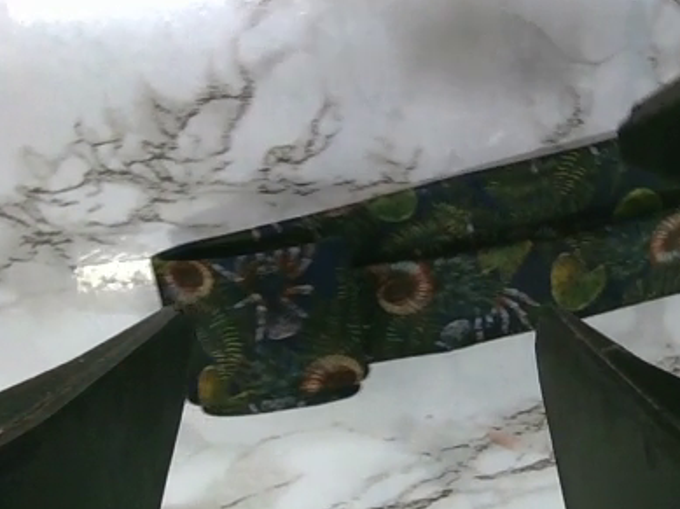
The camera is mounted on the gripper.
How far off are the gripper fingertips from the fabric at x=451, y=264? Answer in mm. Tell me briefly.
The distance separating the fabric at x=451, y=264 from the fingertips is 73 mm.

